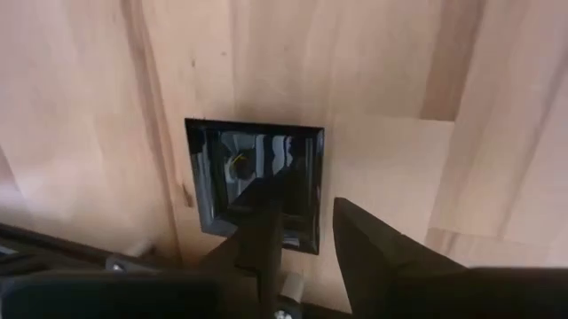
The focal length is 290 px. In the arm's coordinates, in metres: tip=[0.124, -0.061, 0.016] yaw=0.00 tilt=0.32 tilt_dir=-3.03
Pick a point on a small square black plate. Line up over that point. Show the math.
Small square black plate: at (253, 181)
Going straight down, the gripper lands at: (314, 198)
Gap right in the picture ≈ -0.027 m
Gap up in the picture ≈ 0.003 m
Picture right, in the arm's axes = (cos(yaw), sin(yaw)) = (cos(0.00), sin(0.00)) = (1.000, 0.000)
Picture up, in the arm's axes = (-sin(yaw), cos(yaw)) = (0.000, 1.000)
Move = gap right × picture right + gap up × picture up = -0.027 × (1.000, 0.000) + 0.003 × (0.000, 1.000) = (-0.027, 0.003) m
Goal = tip + move = (0.124, -0.061) + (-0.027, 0.003) = (0.097, -0.058) m
Distance to move = √((-0.027)² + 0.003²) = 0.027 m
Lined up to begin with (within 0.02 m)? 0.027 ≥ 0.02, so no
